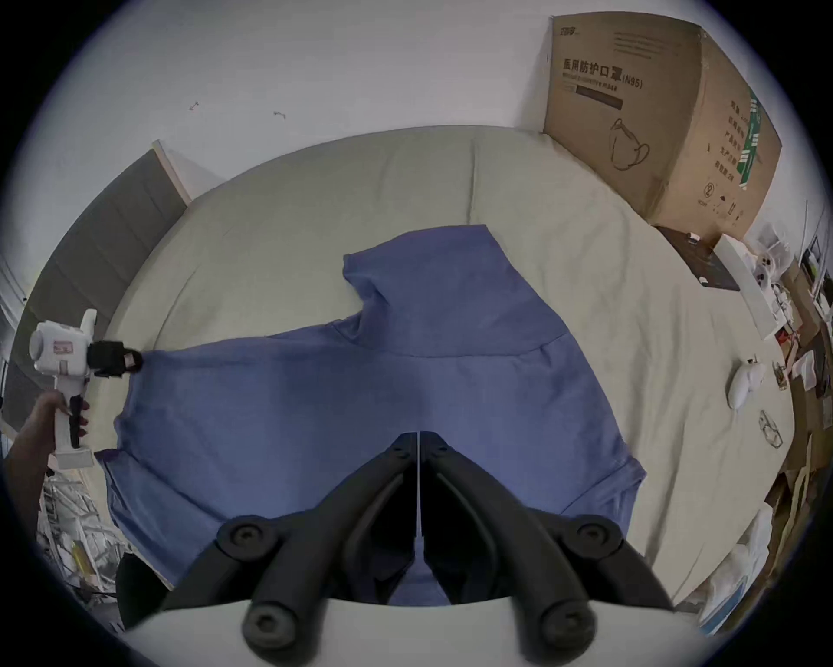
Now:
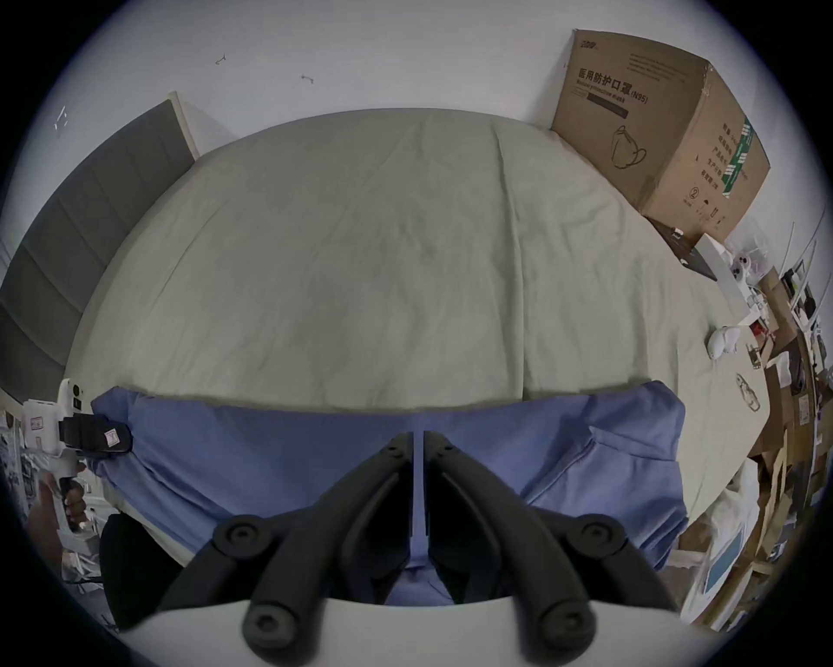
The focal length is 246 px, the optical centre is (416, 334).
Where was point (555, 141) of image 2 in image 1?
[547, 146]
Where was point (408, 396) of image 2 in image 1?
hidden
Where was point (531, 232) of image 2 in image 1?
[495, 288]
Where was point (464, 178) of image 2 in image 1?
[422, 218]
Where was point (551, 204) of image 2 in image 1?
[531, 238]
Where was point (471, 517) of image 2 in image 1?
on the gripper
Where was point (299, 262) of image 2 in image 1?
[239, 352]
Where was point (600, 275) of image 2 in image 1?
[588, 339]
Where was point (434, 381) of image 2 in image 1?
hidden
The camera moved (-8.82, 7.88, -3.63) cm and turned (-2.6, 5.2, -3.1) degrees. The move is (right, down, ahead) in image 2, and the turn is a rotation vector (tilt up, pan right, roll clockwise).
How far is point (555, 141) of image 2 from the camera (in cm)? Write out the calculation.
In image 1: (547, 146)
Lens distortion: too large to triangulate
Depth by eye ≈ 54.9 cm
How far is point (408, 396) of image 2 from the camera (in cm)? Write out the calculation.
In image 1: hidden, so can't triangulate
Depth by eye ≈ 18.4 cm
